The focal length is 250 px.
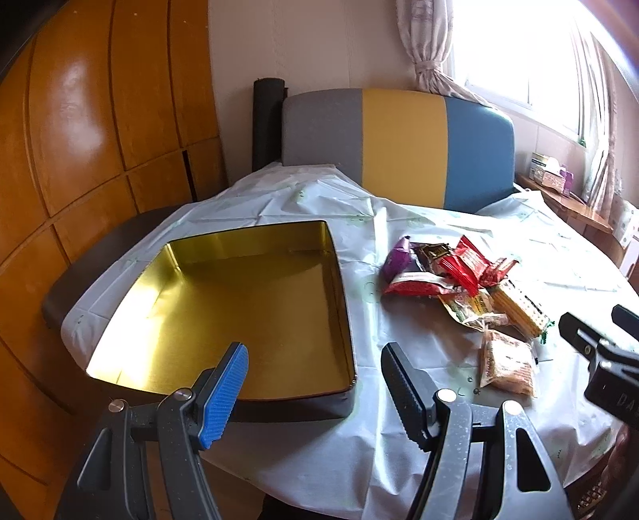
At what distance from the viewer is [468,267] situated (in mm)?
266

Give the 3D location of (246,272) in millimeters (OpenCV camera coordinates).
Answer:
(-109, 19, 360)

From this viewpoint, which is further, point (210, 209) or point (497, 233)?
point (210, 209)

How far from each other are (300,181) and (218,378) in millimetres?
752

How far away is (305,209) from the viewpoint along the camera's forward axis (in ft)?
1.774

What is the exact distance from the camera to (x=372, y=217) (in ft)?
1.590

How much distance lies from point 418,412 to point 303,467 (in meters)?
0.148

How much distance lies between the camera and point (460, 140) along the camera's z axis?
87.3 cm

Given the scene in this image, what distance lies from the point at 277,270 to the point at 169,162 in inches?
39.84

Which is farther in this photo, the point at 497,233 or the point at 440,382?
the point at 497,233

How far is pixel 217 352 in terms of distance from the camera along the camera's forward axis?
0.796 ft

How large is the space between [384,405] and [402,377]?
0.136m

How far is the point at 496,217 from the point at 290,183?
847 mm

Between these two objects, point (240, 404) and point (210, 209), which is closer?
point (240, 404)

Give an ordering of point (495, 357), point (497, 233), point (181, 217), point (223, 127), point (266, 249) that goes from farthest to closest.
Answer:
point (223, 127) > point (181, 217) > point (497, 233) > point (266, 249) > point (495, 357)

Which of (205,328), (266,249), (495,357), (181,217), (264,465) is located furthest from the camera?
(181,217)

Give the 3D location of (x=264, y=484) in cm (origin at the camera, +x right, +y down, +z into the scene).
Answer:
(-4.3, 17.8, 13.1)

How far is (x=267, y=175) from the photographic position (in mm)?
878

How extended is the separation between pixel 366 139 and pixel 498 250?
78.1 centimetres

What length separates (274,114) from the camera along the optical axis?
108.9cm

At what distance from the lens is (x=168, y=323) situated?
278 millimetres

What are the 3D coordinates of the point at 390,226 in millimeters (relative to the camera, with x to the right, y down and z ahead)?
(137, -65, 461)

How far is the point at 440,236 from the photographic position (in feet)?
1.401
